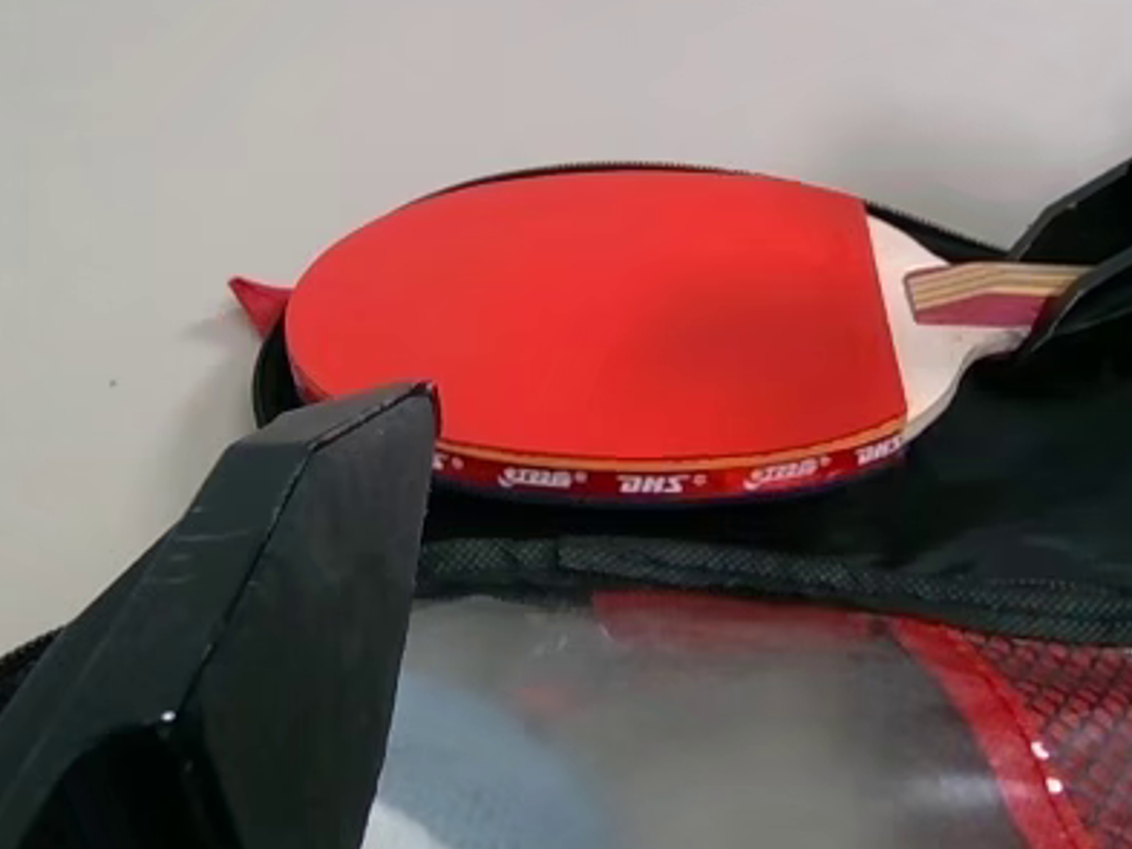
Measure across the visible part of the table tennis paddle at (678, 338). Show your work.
True size ≈ 15.5 cm
Edges: (286, 338), (1021, 338)
Size in pixels = 1021 - 286 = 735 px
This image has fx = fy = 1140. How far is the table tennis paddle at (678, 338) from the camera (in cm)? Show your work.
Depth = focal length * true size / size in pixels = 1140 * 15.5 / 735 = 24.0 cm
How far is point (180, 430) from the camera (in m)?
0.256
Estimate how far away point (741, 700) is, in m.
0.206
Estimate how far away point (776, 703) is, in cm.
20.5
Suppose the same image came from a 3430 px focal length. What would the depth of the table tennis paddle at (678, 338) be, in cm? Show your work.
Depth = focal length * true size / size in pixels = 3430 * 15.5 / 735 = 72.3 cm
